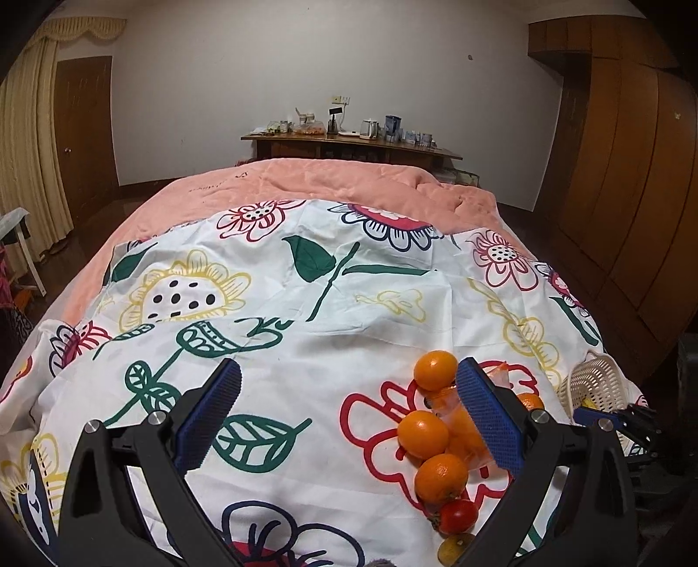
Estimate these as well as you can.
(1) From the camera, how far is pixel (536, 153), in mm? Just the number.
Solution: 2391
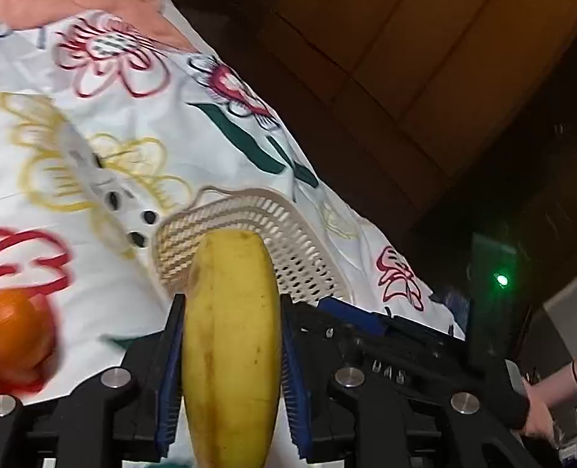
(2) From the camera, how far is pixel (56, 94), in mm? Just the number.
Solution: 383
